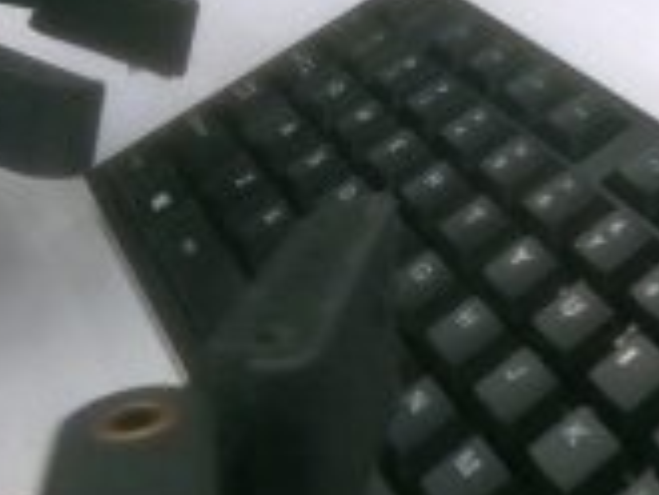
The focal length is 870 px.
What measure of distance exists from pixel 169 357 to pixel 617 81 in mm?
150

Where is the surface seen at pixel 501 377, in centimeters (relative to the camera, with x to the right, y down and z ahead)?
(3.5, 2.7, 17.6)

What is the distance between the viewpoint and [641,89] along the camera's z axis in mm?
246

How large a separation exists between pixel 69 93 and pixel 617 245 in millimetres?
118

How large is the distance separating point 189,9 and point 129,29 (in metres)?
0.018

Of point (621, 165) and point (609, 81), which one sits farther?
point (609, 81)

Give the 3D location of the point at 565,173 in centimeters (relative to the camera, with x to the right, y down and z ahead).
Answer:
(5.7, -1.8, 20.5)

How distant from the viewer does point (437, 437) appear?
0.572 ft

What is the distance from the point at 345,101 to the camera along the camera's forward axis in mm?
257

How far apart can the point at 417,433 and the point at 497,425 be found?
0.016 m

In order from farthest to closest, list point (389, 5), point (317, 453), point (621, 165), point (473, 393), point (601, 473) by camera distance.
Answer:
point (389, 5) → point (621, 165) → point (473, 393) → point (601, 473) → point (317, 453)

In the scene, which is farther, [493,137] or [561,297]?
[493,137]

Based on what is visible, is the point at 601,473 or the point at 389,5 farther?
the point at 389,5

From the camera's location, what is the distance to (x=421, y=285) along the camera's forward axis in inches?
7.87

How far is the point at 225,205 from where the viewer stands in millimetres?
247

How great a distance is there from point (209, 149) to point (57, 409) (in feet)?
0.264

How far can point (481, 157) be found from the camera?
8.80 inches

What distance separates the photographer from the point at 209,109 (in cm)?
28.1

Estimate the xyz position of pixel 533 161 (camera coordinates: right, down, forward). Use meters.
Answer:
(0.051, -0.021, 0.211)

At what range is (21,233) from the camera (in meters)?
0.304

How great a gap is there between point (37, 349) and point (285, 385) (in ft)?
0.680

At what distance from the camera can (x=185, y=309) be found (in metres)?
0.231

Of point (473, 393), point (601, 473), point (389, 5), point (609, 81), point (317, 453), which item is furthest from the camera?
point (389, 5)
